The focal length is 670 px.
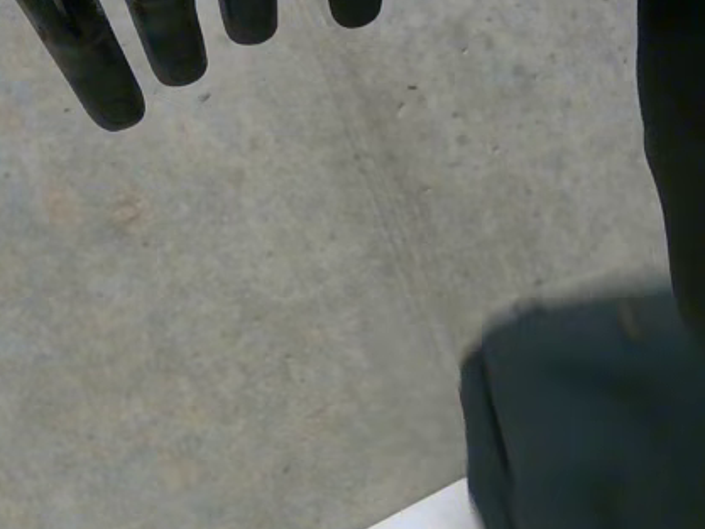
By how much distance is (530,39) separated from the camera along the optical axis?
0.750 m

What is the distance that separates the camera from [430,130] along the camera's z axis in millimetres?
727

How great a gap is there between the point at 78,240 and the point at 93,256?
0.79 inches

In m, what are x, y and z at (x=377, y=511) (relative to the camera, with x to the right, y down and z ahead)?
(0.028, 0.272, 0.723)

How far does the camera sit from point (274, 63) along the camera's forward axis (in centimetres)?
68.8

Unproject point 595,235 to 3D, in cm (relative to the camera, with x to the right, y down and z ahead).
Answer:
(28.8, -3.4, 77.5)

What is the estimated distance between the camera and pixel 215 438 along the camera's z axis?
685 millimetres

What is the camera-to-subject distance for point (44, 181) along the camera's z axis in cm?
64.3

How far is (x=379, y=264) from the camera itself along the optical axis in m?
0.719

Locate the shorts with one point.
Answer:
(678, 507)

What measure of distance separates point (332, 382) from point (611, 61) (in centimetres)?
49.5

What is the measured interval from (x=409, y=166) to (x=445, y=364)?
0.222 meters

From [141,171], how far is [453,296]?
1.161ft

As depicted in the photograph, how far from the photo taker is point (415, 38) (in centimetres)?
72.1

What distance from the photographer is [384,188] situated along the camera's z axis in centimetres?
71.8
